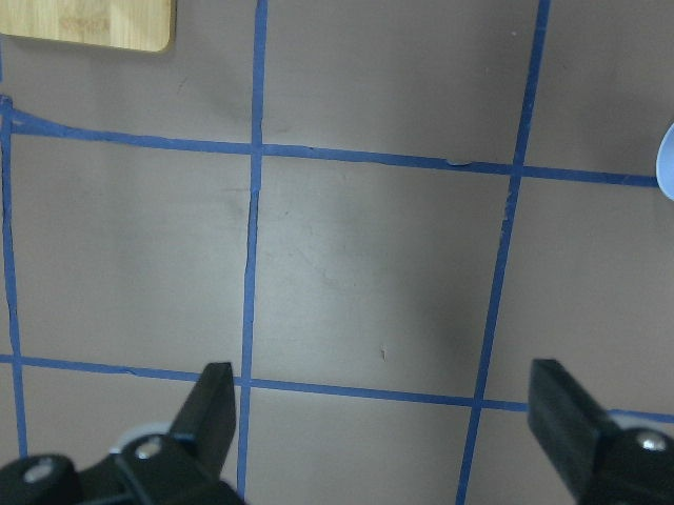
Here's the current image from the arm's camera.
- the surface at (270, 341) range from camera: 49.3cm
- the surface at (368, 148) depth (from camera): 44.6cm
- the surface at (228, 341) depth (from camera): 49.4cm
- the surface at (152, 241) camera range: 47.1cm
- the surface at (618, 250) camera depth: 46.2cm
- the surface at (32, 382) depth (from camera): 51.0cm
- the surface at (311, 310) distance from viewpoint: 48.4cm
